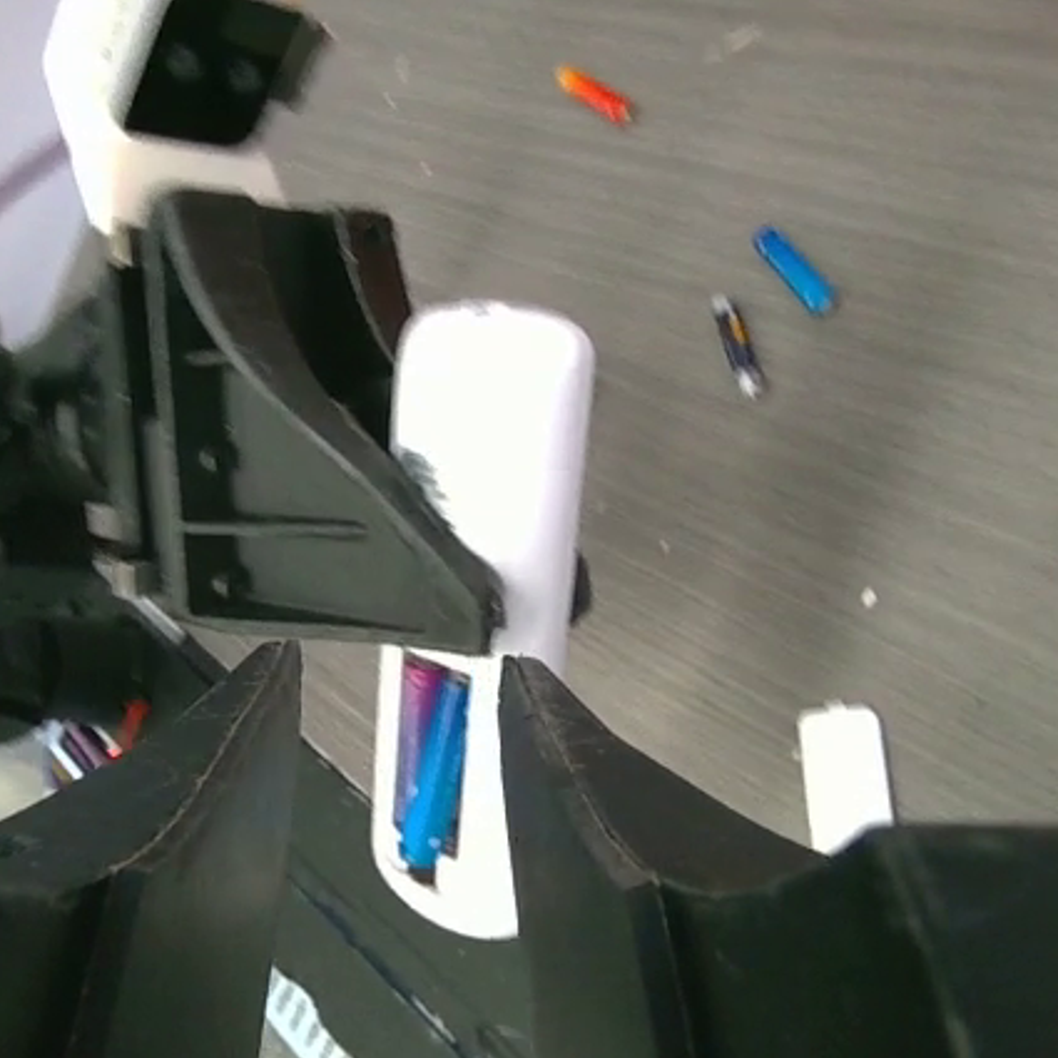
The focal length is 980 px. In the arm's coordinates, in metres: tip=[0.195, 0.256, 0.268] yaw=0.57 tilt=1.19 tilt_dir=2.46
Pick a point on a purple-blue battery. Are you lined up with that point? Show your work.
Purple-blue battery: at (419, 680)
Where the gripper would land if lowered straight down: (838, 716)
Gap right in the image ≈ -0.037 m
Gap up in the image ≈ 0.002 m
Image right, in the arm's axes = (cos(yaw), sin(yaw)) = (cos(0.57), sin(0.57)) = (0.842, 0.540)
Image up, in the arm's axes = (-sin(yaw), cos(yaw)) = (-0.540, 0.842)
Move = gap right * image right + gap up * image up = -0.037 * (0.842, 0.540) + 0.002 * (-0.540, 0.842) = (-0.032, -0.018) m
Goal = tip + move = (0.195, 0.256) + (-0.032, -0.018) = (0.163, 0.238) m
Distance to move = sqrt((-0.032)^2 + (-0.018)^2) = 0.037 m
Lined up (within 0.02 m)? 0.037 >= 0.02, so no
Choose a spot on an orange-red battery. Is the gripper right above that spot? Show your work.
Orange-red battery: at (591, 90)
Where the gripper would land if lowered straight down: (838, 716)
Gap right in the image ≈ -0.078 m
Gap up in the image ≈ 0.273 m
Image right, in the arm's axes = (cos(yaw), sin(yaw)) = (cos(0.57), sin(0.57)) = (0.842, 0.540)
Image up, in the arm's axes = (-sin(yaw), cos(yaw)) = (-0.540, 0.842)
Move = gap right * image right + gap up * image up = -0.078 * (0.842, 0.540) + 0.273 * (-0.540, 0.842) = (-0.213, 0.188) m
Goal = tip + move = (0.195, 0.256) + (-0.213, 0.188) = (-0.018, 0.444) m
Distance to move = sqrt((-0.213)^2 + 0.188^2) = 0.284 m
Lined up (within 0.02 m)? 0.284 >= 0.02, so no
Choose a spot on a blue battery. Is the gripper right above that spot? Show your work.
Blue battery: at (812, 290)
Where the gripper would land if lowered straight down: (838, 716)
Gap right in the image ≈ 0.007 m (as if seen from straight overhead; perspective puts the point's pixel left of the landing spot)
Gap up in the image ≈ 0.155 m
Image right, in the arm's axes = (cos(yaw), sin(yaw)) = (cos(0.57), sin(0.57)) = (0.842, 0.540)
Image up, in the arm's axes = (-sin(yaw), cos(yaw)) = (-0.540, 0.842)
Move = gap right * image right + gap up * image up = 0.007 * (0.842, 0.540) + 0.155 * (-0.540, 0.842) = (-0.078, 0.134) m
Goal = tip + move = (0.195, 0.256) + (-0.078, 0.134) = (0.117, 0.390) m
Distance to move = sqrt((-0.078)^2 + 0.134^2) = 0.155 m
Lined up (within 0.02 m)? 0.155 >= 0.02, so no
